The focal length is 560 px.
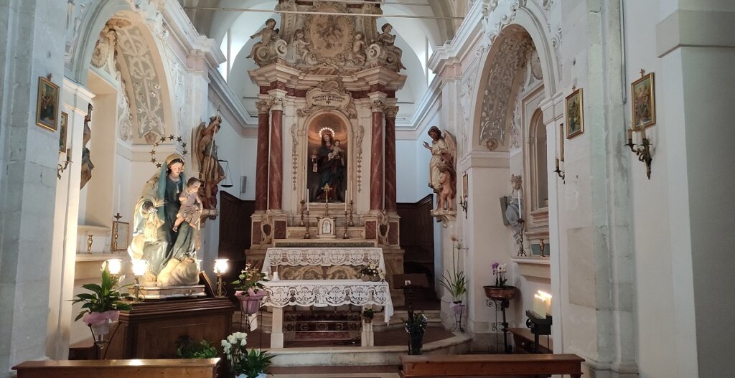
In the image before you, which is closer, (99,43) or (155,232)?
(155,232)

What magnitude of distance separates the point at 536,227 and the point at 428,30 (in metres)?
5.49

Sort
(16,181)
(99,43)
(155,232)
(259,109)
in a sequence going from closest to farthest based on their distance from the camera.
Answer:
(16,181) < (155,232) < (99,43) < (259,109)

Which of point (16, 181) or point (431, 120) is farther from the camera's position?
point (431, 120)

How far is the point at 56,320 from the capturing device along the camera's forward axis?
5.07 metres

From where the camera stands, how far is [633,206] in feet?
14.8

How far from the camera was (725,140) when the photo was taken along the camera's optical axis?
381cm

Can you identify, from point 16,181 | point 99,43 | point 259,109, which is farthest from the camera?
point 259,109

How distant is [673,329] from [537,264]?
12.2 ft

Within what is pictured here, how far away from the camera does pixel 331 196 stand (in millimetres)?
11648

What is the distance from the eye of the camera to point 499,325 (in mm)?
9164

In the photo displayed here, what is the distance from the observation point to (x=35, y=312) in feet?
14.3

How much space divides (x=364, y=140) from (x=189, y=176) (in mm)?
3760

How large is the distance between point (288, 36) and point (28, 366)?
8.97m

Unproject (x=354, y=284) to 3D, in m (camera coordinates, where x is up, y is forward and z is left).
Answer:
(-1.38, 8.06, 0.19)

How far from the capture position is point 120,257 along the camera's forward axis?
7.85 metres

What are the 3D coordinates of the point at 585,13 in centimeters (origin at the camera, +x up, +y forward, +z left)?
(151, 481, -188)

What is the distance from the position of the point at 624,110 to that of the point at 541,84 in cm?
355

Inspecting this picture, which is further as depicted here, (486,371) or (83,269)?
(83,269)

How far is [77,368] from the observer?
3980 mm

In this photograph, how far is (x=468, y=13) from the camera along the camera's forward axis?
9.20 metres

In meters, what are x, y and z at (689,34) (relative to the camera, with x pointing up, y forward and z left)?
(1.06, 3.82, -2.20)

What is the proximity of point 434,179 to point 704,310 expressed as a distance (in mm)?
6844
